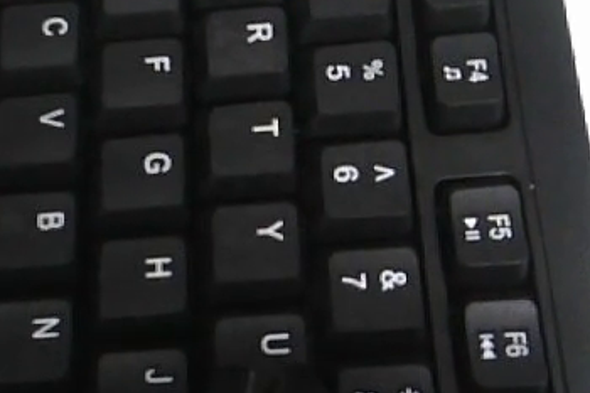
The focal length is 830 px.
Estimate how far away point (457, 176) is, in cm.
13.9
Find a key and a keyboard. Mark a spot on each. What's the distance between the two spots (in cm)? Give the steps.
Key: pixel (246, 43), depth ≈ 14.8 cm
Keyboard: pixel (152, 129), depth ≈ 14.7 cm
Offset in the image plane ≈ 2.3 cm
Depth offset = 14.8 - 14.7 = 0.1 cm
Straight-line distance = √(offset in the image plane² + depth offset²) = √(2.3² + 0.1²) = 2.3 cm
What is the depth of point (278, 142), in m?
0.141
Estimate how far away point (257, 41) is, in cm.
14.8
